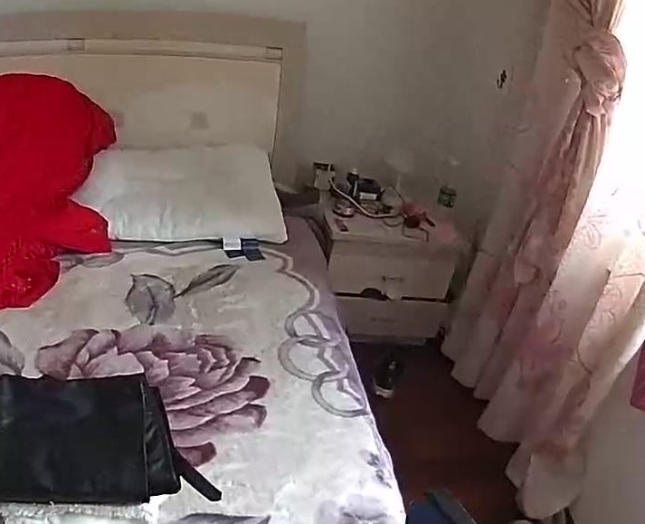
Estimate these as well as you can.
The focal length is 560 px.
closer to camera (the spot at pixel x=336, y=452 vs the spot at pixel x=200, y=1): The spot at pixel x=336, y=452
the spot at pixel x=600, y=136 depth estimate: 99.7 centimetres
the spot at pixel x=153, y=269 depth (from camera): 144.9 centimetres
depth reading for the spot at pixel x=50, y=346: 111.6 centimetres
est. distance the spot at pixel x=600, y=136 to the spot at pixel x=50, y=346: 123.9 centimetres
